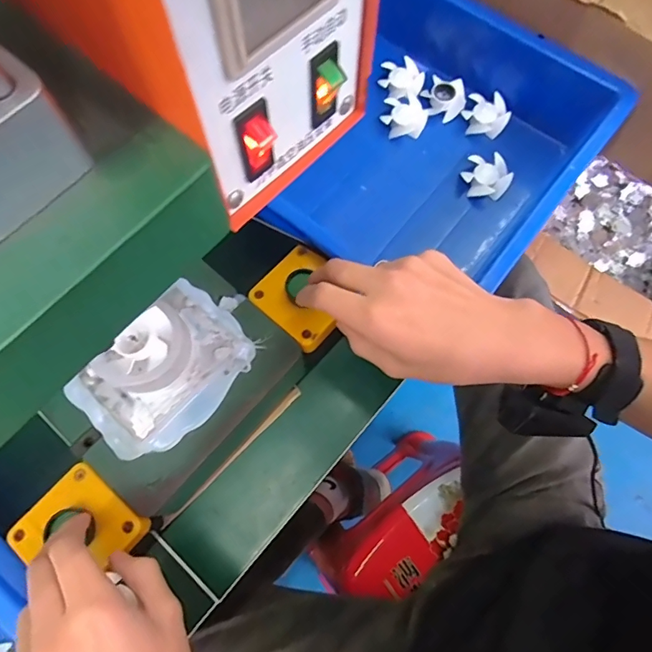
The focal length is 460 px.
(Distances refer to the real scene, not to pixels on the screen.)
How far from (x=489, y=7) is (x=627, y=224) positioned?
0.923 m

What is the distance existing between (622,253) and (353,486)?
2.940 feet

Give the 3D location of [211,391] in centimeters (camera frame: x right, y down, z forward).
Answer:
(-8.4, 4.8, 33.6)

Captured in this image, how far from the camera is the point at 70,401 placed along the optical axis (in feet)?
1.092

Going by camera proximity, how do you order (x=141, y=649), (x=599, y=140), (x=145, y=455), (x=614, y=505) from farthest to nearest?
(x=614, y=505) → (x=599, y=140) → (x=145, y=455) → (x=141, y=649)

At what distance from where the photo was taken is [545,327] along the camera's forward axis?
28.5 centimetres

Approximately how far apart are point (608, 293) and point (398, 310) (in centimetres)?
83.3

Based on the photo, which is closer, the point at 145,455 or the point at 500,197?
the point at 145,455

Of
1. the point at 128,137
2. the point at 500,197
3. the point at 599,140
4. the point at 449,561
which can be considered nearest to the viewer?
the point at 128,137

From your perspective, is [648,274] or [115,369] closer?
[115,369]

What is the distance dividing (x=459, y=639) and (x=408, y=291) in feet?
1.118

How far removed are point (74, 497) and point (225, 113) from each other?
290 mm

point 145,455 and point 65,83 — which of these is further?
point 145,455

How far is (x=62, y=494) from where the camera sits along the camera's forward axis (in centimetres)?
31.7

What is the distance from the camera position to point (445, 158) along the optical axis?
0.462m

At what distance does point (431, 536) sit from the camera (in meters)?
0.616

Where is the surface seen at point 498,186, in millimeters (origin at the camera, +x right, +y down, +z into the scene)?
(167, -136, 444)

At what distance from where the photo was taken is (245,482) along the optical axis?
374mm

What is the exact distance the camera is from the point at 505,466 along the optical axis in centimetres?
51.4

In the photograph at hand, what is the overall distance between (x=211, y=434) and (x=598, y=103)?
1.466ft

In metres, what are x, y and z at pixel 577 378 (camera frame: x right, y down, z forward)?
(0.157, 0.032, 0.285)

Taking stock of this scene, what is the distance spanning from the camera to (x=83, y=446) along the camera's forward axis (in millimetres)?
326

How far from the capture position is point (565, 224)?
45.79 inches
